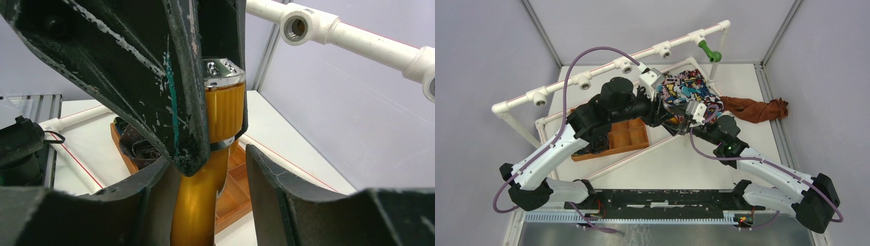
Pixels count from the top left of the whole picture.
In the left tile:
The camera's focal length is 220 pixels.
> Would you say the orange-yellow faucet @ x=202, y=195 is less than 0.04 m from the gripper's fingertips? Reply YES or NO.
NO
